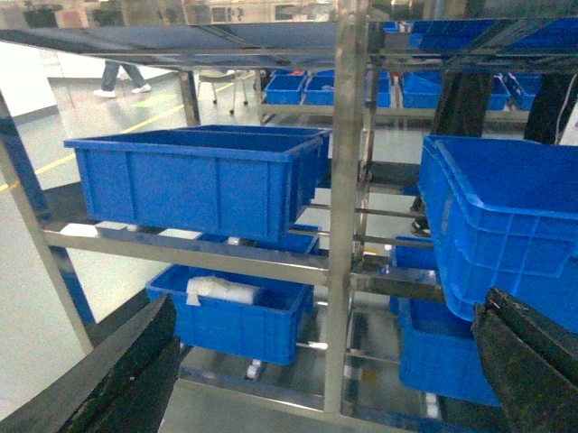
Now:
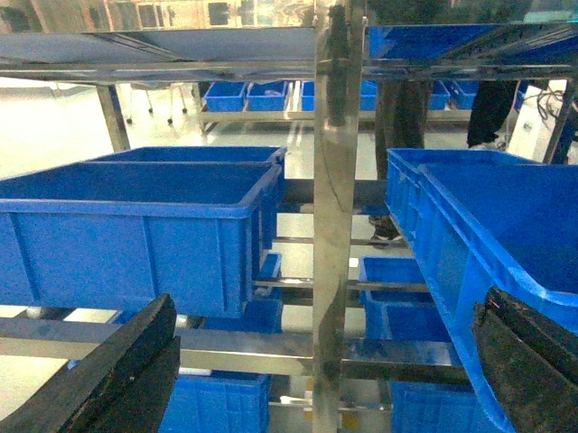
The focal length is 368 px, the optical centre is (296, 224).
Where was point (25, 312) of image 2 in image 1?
[126, 228]
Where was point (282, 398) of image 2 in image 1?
[310, 342]
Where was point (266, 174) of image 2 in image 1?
[309, 141]
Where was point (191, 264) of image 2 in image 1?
[246, 196]
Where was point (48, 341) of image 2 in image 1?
[142, 245]
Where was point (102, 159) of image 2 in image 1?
[184, 129]
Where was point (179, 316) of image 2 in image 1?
[233, 238]
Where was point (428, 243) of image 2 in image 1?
[436, 202]
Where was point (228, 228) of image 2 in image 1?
[274, 169]
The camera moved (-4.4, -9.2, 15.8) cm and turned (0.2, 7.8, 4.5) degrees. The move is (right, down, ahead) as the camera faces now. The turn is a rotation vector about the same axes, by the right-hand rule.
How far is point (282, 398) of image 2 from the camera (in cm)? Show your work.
Same point in image 1: (310, 342)
Lens distortion: small
Without the rotation = (310, 342) rotated by (-0.2, -7.8, -4.5) degrees = (269, 344)
Shift in y = 344 − 398 = -54 px
Pixels from centre = 344 − 224 = 120 px
Depth = (focal length × move down − pixels from centre × move ahead) ÷ shift = (368 × (-9.2) − 120 × 15.8) ÷ (-54) = (-3385.6 − 1896) ÷ (-54) = -5281.6 ÷ (-54) = 97.8 cm
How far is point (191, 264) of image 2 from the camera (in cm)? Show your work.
Same point in image 1: (246, 196)
Lens distortion: small
Without the rotation = (246, 196) rotated by (-0.2, -7.8, -4.5) degrees = (192, 203)
Shift in y = 203 − 264 = -61 px
Pixels from centre = 203 − 224 = -21 px
Depth = (focal length × move down − pixels from centre × move ahead) ÷ shift = (368 × (-9.2) − (-21) × 15.8) ÷ (-61) = (-3385.6 − (-331.8)) ÷ (-61) = -3053.8 ÷ (-61) = 50.1 cm
